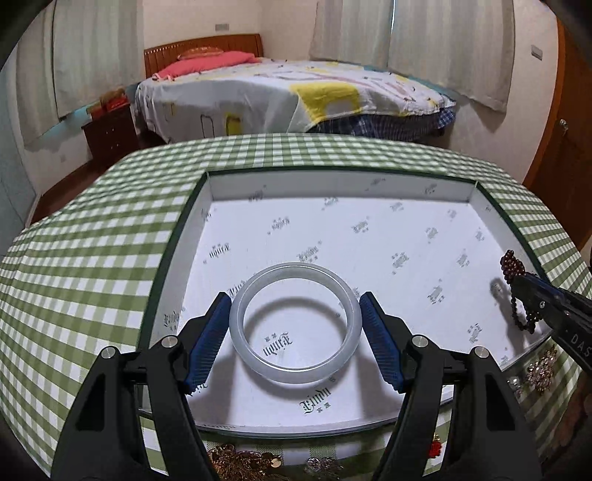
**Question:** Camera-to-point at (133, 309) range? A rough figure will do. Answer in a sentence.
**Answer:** From the look of it, the point at (133, 309) is 5 inches from the camera.

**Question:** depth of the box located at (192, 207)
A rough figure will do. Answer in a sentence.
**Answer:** The depth of the box located at (192, 207) is 7 inches.

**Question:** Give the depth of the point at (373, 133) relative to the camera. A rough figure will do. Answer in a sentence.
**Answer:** Looking through the camera, the point at (373, 133) is about 23 inches away.

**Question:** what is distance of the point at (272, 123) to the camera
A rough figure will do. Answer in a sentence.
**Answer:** Seen from the camera, the point at (272, 123) lies at a depth of 18 inches.

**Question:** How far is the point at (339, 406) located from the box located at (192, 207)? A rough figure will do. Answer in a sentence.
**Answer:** Going straight from the point at (339, 406) to the box located at (192, 207) covers 7 inches.

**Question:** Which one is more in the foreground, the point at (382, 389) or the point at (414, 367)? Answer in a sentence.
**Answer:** Of the point at (382, 389) and the point at (414, 367), the one in front from the camera's view is the point at (414, 367).

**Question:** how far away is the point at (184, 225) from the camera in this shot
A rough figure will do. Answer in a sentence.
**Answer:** The distance between the lens and the point at (184, 225) is 6 inches.

